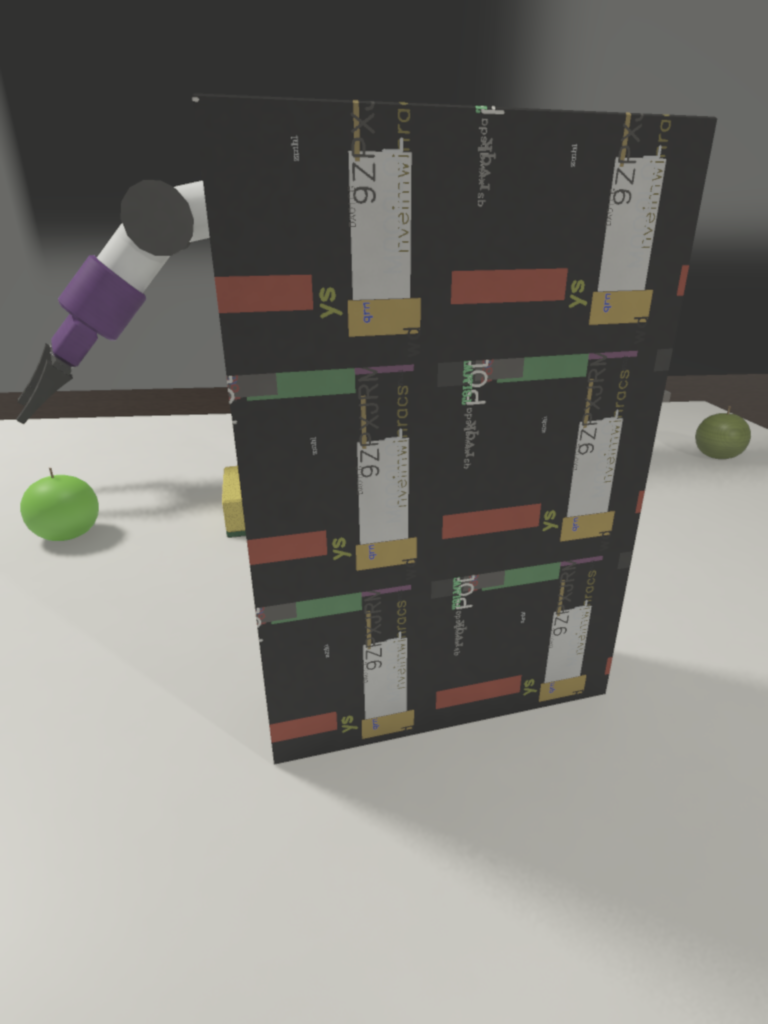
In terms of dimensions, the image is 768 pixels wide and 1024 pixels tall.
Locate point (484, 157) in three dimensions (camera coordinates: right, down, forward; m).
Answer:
(0.038, -0.134, 0.223)

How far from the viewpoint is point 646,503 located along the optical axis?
2.067 feet

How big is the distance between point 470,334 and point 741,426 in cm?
61.5

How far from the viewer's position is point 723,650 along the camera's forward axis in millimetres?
407

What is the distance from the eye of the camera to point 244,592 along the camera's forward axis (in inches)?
18.85

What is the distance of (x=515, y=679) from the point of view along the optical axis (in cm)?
34.2

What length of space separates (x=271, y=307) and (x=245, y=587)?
11.98 inches

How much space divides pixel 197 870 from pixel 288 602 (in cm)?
12.7

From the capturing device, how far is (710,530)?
0.571 metres

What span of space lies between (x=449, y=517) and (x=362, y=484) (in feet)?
0.158

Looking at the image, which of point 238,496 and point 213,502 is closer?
point 238,496

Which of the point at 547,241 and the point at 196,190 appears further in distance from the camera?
the point at 196,190

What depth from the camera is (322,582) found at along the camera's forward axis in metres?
0.281

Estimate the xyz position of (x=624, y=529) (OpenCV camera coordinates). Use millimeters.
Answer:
(129, 9, 317)

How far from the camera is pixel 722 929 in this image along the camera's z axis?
0.244 m

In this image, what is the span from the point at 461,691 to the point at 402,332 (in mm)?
202

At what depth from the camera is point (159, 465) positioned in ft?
2.459

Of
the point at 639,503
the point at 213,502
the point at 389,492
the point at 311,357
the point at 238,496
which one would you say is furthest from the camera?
the point at 213,502

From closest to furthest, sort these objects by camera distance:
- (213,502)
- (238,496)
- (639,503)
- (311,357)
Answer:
1. (311,357)
2. (639,503)
3. (238,496)
4. (213,502)

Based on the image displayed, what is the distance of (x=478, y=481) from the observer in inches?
11.05

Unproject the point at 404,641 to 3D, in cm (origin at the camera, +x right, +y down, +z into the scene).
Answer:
(1.1, 6.8, 30.9)

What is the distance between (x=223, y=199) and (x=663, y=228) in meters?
0.183
